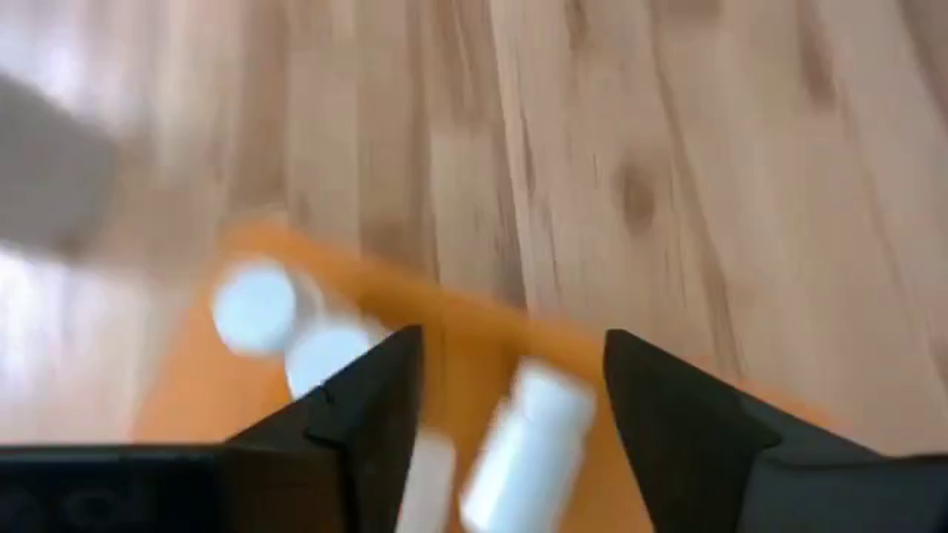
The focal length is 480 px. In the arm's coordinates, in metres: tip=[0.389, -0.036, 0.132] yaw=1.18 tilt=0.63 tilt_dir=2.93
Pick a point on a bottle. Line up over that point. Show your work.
Bottle: at (519, 490)
Going straight down, the gripper lands at: (532, 375)
Offset right in the picture ≈ -0.007 m
Offset up in the picture ≈ -0.046 m
Picture right, in the arm's axes = (cos(yaw), sin(yaw)) = (cos(1.18), sin(1.18)) = (0.381, 0.925)
Picture up, in the arm's axes = (-sin(yaw), cos(yaw)) = (-0.925, 0.381)
Move = offset right · picture right + offset up · picture up = -0.007 · (0.381, 0.925) + (-0.046) · (-0.925, 0.381) = (0.040, -0.024) m
New position = tip + move = (0.389, -0.036) + (0.040, -0.024) = (0.429, -0.060) m
Distance to move = √(0.040² + (-0.024)²) = 0.047 m
Lined up before moving (within 0.02 m)? 0.047 ≥ 0.02, so no
